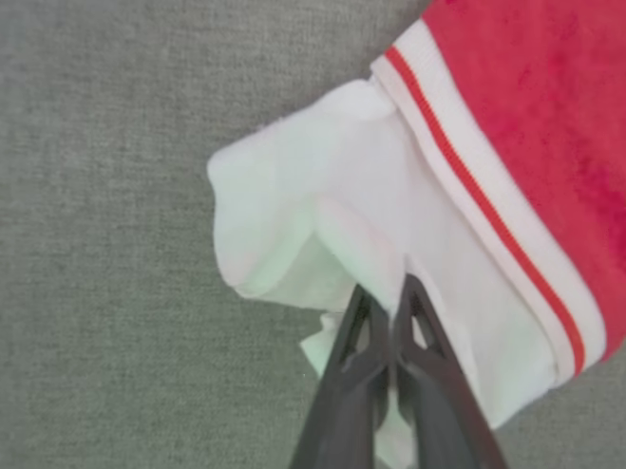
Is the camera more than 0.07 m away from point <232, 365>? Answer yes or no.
Yes
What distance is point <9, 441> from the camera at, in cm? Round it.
14
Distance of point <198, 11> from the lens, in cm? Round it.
13
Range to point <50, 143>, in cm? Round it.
13
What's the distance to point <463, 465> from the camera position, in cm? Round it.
6
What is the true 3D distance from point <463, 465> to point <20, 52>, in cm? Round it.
14
